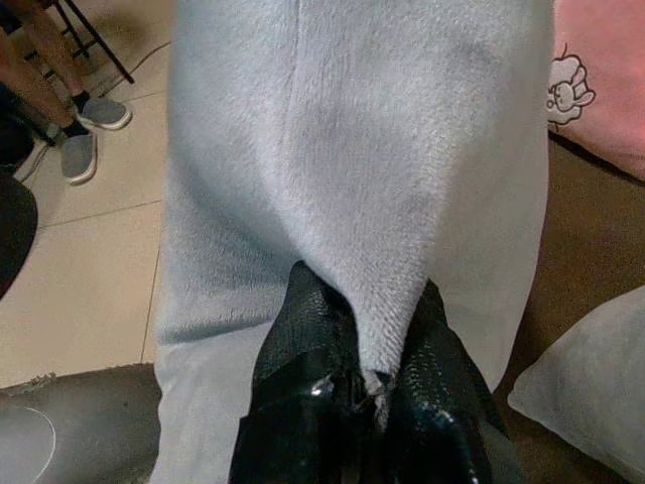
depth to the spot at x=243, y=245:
115 millimeters
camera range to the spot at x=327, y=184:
66 millimeters
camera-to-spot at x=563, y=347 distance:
367 millimeters
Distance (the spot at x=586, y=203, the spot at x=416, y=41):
512 millimeters
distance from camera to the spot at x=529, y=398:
383 millimeters
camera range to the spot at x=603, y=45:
433 millimeters
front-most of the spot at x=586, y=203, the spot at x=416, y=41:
the spot at x=416, y=41
